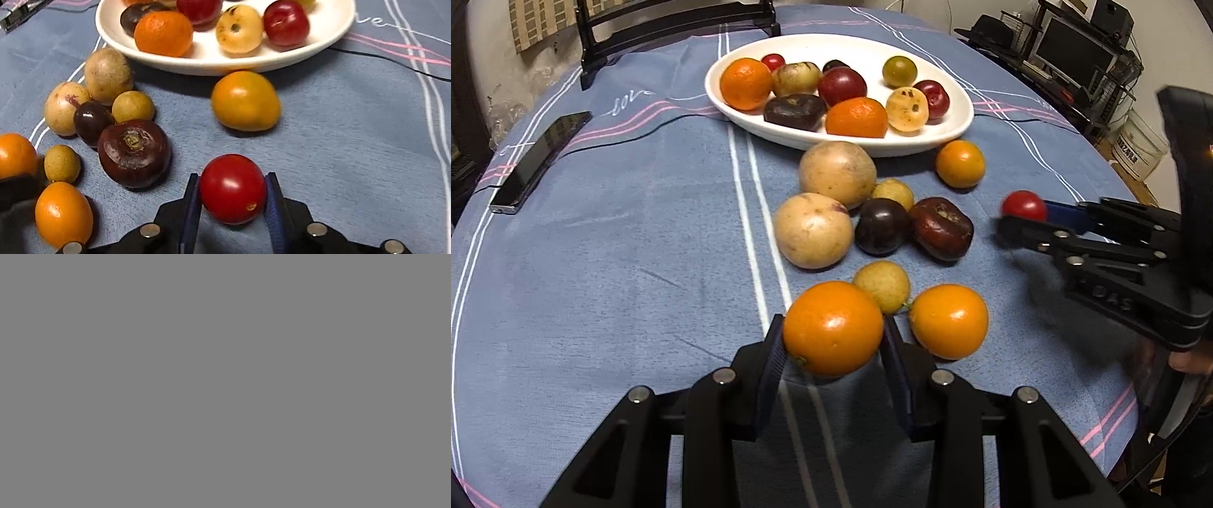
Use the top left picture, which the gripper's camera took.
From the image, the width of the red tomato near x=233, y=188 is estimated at 2.8 cm.
